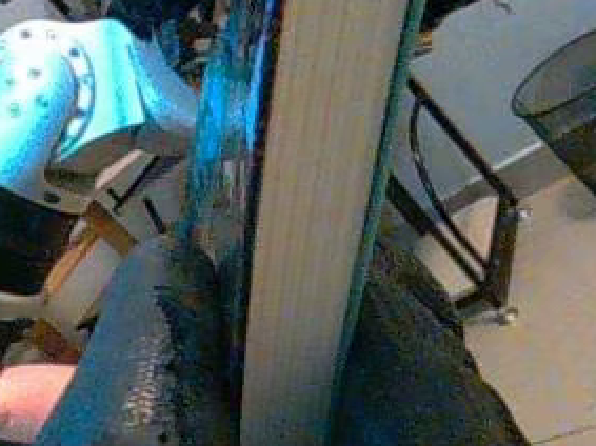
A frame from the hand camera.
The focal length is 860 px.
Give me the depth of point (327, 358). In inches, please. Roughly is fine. Around 3 in.
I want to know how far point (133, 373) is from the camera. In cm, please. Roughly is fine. It's about 7 cm away.
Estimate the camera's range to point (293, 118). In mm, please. I'd estimate 61 mm.
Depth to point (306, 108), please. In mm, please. Point (306, 108) sits about 61 mm away.
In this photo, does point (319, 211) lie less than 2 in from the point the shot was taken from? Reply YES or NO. NO
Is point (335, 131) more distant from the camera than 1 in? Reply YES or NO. YES
